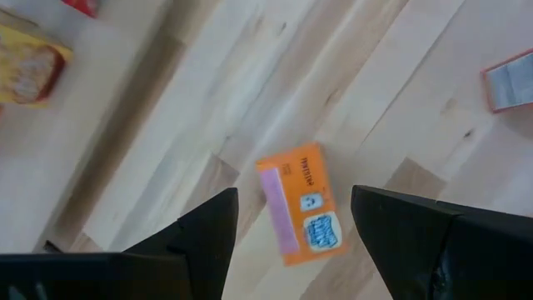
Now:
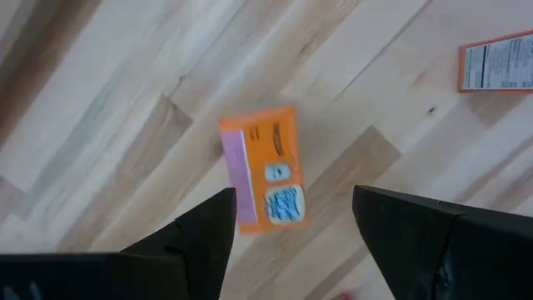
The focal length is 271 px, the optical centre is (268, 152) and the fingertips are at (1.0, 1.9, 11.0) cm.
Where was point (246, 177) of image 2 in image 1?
[284, 210]
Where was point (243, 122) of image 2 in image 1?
[276, 161]
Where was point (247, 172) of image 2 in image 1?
[285, 204]
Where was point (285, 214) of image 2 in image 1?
[323, 240]
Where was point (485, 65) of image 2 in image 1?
[512, 83]
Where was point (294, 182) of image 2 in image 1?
[327, 209]
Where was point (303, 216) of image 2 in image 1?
[341, 241]
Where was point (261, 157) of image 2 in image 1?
[295, 190]
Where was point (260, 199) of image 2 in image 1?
[299, 228]
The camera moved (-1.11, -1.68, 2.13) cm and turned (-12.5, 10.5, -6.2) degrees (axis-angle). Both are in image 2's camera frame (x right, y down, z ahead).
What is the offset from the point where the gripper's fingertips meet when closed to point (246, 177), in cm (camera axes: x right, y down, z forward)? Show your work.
In image 1: (284, 210)
Lens distortion: small
Corrected for the turn = (284, 210) rotated by (12.5, -10.5, 6.2) degrees = (231, 149)
Disparity in y = 149 − 177 = -28 px
Pixels from centre = 149 − 152 = -3 px
Depth = (focal length × move down − pixels from centre × move ahead) / disparity = (271 × (-1.68) − (-3) × 2.13) / (-28) = (-455.28 − (-6.39)) / (-28) = -448.89 / (-28) = 16.0 cm
Right of the camera = (x − centre x) × depth / focal length = (246 − 268) × 16.0 / 271 = -1.3 cm
Down from the camera = (y − centre y) × depth / focal length = (177 − 152) × 16.0 / 271 = 1.5 cm
From the fingertips = (right, down, depth) − fingertips = (-1.3, 1.5, 16.0) − (1.0, 1.9, 11.0) = (-2.3, -0.4, 5.0) cm
If I closed now, would that point be between the fingertips? no
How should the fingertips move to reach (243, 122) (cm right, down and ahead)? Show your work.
In image 1: (276, 161)
Lens distortion: small
Corrected for the turn = (276, 161) rotated by (12.5, -10.5, 6.2) degrees = (228, 99)
Disparity in y = 99 − 122 = -23 px
Pixels from centre = 99 − 152 = -53 px
Depth = (focal length × move down − pixels from centre × move ahead) / disparity = (271 × (-1.68) − (-53) × 2.13) / (-23) = (-455.28 − (-112.89)) / (-23) = -342.39 / (-23) = 14.9 cm
Right of the camera = (x − centre x) × depth / focal length = (243 − 268) × 14.9 / 271 = -1.4 cm
Down from the camera = (y − centre y) × depth / focal length = (122 − 152) × 14.9 / 271 = -1.6 cm
From the fingertips = (right, down, depth) − fingertips = (-1.4, -1.6, 14.9) − (1.0, 1.9, 11.0) = (-2.4, -3.5, 3.9) cm
If I closed now, would that point be between the fingertips? no
